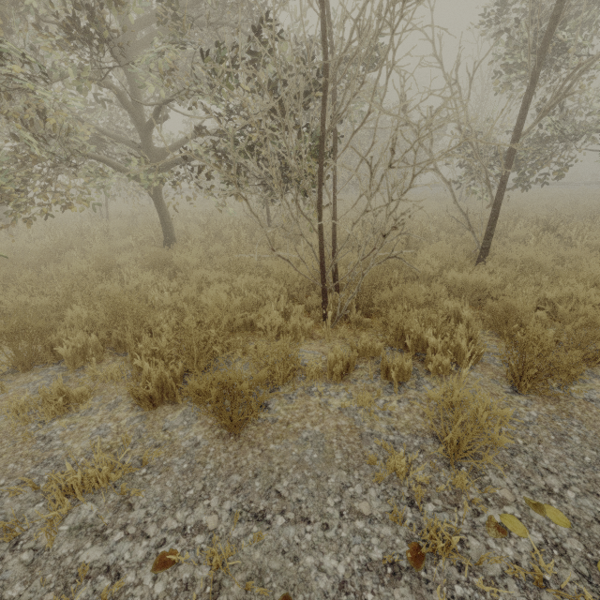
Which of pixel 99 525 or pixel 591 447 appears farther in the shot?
pixel 591 447

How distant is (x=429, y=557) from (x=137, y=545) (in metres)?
1.74

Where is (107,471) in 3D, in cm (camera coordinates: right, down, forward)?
(-138, 122, 214)

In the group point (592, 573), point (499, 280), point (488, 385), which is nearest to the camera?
point (592, 573)

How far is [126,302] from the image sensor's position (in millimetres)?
3709

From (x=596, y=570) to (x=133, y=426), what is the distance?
3.31m

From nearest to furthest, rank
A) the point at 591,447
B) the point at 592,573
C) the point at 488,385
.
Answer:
the point at 592,573 < the point at 591,447 < the point at 488,385

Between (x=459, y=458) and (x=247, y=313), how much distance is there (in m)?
2.91

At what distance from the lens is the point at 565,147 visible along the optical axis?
9.38m

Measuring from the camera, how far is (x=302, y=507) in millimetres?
2006

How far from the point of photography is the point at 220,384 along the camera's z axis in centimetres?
229

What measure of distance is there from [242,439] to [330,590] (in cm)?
118

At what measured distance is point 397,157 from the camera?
63.2ft

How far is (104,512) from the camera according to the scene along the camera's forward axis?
78.3 inches

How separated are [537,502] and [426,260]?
15.7 ft

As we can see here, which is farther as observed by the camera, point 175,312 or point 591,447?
point 175,312

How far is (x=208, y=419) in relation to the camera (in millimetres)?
2721

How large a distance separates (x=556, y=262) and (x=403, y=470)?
680 centimetres

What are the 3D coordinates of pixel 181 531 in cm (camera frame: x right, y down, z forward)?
(-74, 145, 188)

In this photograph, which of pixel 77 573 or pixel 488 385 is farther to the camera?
pixel 488 385

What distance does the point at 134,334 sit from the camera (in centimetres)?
377

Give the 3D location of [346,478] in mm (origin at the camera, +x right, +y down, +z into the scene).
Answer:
(339, 1303, 2189)

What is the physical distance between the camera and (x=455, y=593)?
159cm
